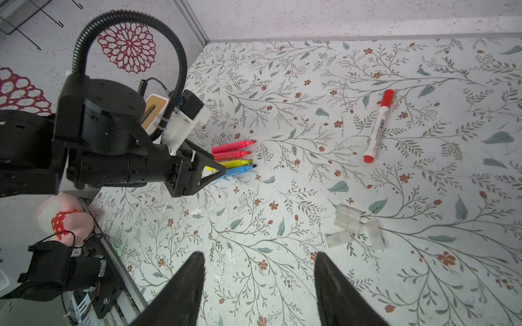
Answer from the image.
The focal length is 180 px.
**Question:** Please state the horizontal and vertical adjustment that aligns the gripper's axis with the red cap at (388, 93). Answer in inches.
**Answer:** Go 9.7in right and 1.4in up.

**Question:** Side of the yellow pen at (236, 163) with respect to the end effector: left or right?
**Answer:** Confirmed: left.

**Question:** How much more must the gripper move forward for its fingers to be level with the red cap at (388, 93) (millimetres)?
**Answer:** Around 292mm forward.

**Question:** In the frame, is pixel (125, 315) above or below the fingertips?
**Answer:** In the frame, pixel (125, 315) is below the fingertips.

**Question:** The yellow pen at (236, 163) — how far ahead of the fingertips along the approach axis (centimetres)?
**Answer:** Approximately 30.2cm.

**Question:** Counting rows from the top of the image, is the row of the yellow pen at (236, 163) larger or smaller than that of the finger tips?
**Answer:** The row number is smaller for the yellow pen at (236, 163).

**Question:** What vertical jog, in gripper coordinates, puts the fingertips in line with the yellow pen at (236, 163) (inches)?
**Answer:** The gripper should go 4.2in down.

